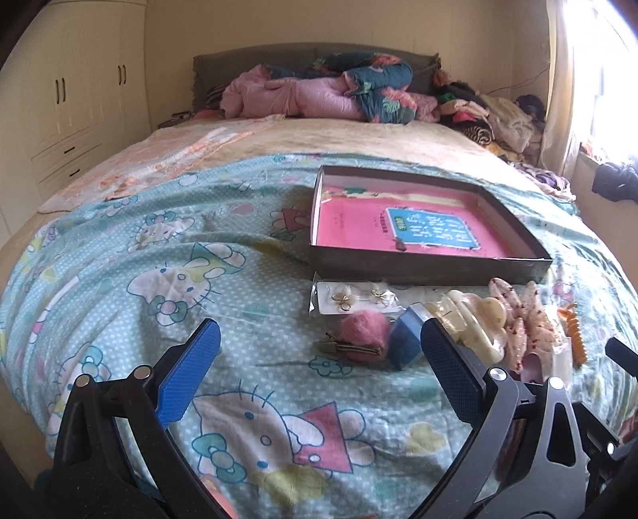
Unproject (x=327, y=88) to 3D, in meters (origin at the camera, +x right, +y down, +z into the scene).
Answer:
(0.048, -0.867, 1.077)

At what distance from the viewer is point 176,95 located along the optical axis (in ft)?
6.006

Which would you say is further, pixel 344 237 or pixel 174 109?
pixel 174 109

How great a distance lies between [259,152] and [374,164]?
0.280 m

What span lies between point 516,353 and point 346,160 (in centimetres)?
48.9

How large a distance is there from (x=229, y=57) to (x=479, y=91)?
2.333 metres

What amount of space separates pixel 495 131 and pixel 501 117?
0.141 m

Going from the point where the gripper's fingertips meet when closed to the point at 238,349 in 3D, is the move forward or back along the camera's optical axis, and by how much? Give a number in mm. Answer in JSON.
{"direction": "forward", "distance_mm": 34}

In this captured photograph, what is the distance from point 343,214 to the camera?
0.325 metres

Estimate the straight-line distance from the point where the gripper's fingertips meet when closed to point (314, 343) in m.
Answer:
0.051

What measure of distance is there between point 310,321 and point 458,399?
134 mm

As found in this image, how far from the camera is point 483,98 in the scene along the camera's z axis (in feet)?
4.497

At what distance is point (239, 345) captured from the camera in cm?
16.8

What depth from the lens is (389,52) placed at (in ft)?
4.861

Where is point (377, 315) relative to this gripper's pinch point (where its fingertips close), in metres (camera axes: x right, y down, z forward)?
(0.040, 0.007, 0.029)

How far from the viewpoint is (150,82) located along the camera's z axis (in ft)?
5.583

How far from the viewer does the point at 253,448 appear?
4.60 inches

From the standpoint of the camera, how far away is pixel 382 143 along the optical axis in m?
0.691

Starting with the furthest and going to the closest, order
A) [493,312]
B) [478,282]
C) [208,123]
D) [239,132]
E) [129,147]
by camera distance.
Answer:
[208,123]
[129,147]
[239,132]
[478,282]
[493,312]

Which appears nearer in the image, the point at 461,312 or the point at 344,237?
the point at 461,312

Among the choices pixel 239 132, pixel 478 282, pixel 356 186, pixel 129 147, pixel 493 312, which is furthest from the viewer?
pixel 129 147

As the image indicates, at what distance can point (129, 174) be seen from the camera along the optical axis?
20.77 inches

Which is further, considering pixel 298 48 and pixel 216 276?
pixel 298 48

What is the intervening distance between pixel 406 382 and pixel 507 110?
210.5cm

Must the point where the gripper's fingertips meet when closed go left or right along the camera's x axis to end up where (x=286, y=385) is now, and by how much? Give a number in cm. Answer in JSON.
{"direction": "left", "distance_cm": 2.2}

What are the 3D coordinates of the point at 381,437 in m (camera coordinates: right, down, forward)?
(0.039, 0.114, 0.118)

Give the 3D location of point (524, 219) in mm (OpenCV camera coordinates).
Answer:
(380, -64, 333)
